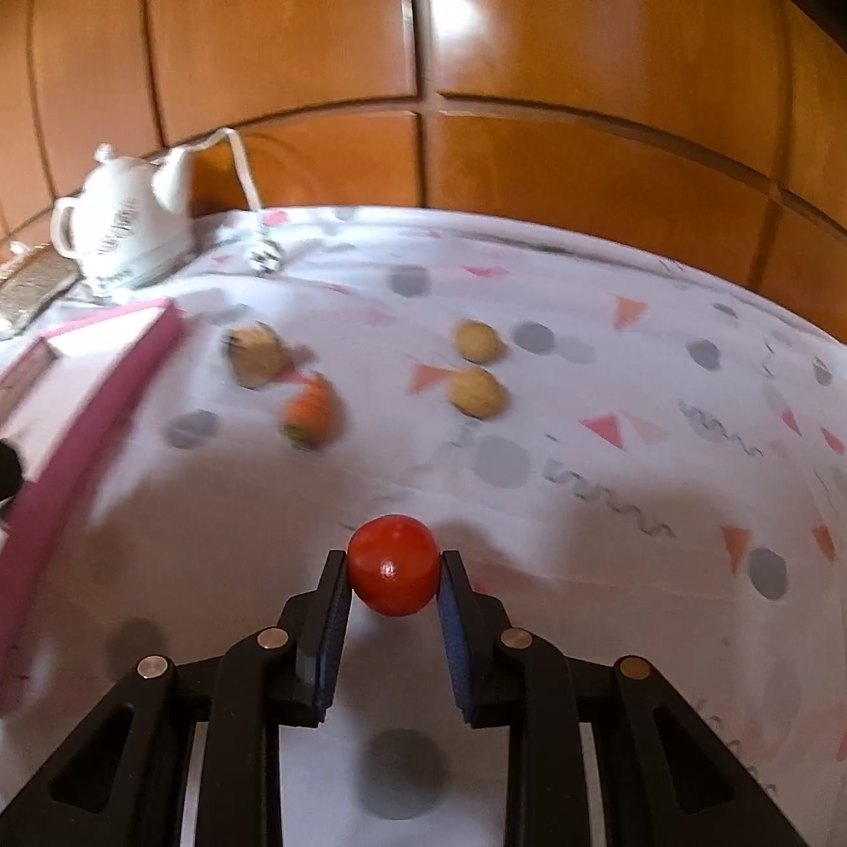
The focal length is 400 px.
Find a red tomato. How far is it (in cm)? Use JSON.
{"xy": [394, 563], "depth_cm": 10.8}
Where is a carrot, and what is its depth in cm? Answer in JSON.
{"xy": [309, 406], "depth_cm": 18.4}
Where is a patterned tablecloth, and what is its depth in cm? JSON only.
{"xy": [629, 364], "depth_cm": 23.2}
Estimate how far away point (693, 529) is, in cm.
14.9
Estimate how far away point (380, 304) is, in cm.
28.0
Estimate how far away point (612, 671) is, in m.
0.067
